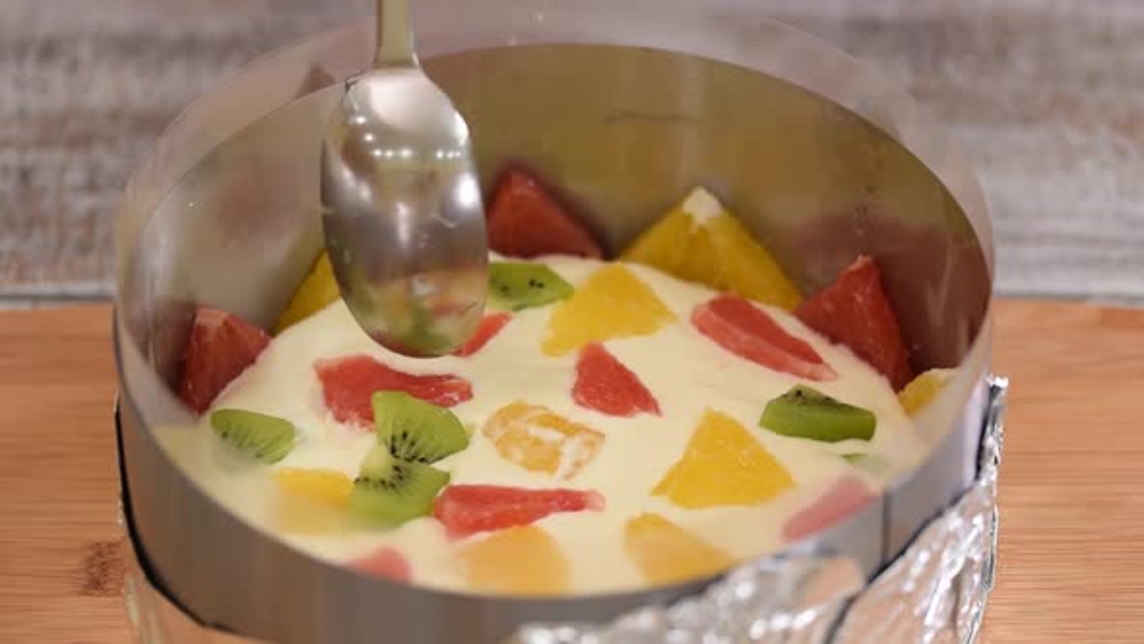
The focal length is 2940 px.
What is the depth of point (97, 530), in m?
0.705
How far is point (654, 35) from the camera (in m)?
0.716
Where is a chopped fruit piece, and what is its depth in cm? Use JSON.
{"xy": [714, 253], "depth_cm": 72.6}
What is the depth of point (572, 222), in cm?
74.0
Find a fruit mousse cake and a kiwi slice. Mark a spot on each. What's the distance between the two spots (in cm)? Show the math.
Fruit mousse cake: pixel (561, 410), depth ≈ 66.9 cm
Kiwi slice: pixel (817, 418), depth ≈ 66.0 cm
Gap in the image plane ≈ 5.7 cm
Depth gap = 66.9 - 66.0 = 0.9 cm
Straight-line distance = √(gap in the image plane² + depth gap²) = √(5.7² + 0.9²) = 5.8 cm
